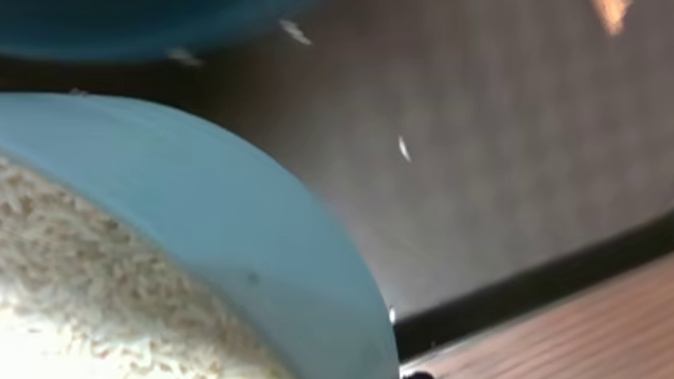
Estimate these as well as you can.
### Estimate the distance between the camera and pixel <324, 103>.
0.202 m.

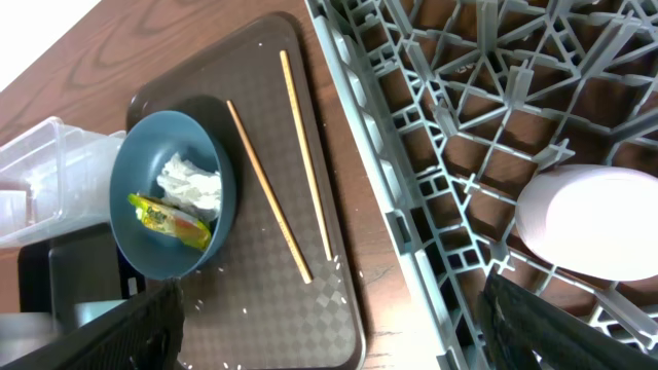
### Estimate the distance between the camera and pixel <73, 105>.
0.570 m.

